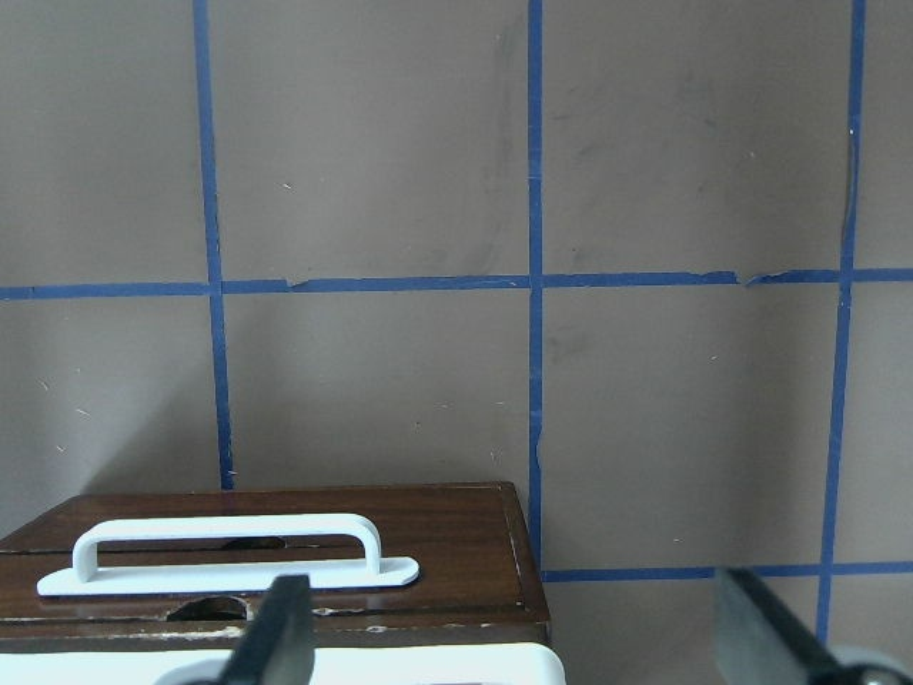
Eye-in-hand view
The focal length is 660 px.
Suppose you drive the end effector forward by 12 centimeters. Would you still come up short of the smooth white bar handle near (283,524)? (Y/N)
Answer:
Y
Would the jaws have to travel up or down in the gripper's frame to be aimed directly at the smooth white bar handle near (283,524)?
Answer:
down
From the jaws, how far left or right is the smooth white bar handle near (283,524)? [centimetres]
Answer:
left 11.1
